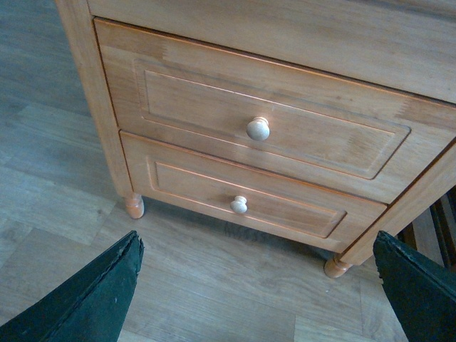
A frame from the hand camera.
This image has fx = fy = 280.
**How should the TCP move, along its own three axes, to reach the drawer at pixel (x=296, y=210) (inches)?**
The TCP reaches the drawer at pixel (x=296, y=210) after a tool-frame translation of 3.6 in right, 7.2 in down and 10.1 in forward.

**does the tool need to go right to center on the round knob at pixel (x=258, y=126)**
Yep

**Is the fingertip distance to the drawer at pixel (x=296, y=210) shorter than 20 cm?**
Nope

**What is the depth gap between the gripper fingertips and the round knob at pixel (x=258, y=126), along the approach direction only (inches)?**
8.2 in ahead.

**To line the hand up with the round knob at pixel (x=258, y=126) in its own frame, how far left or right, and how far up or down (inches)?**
The gripper should go 0.9 in right and 1.4 in down.

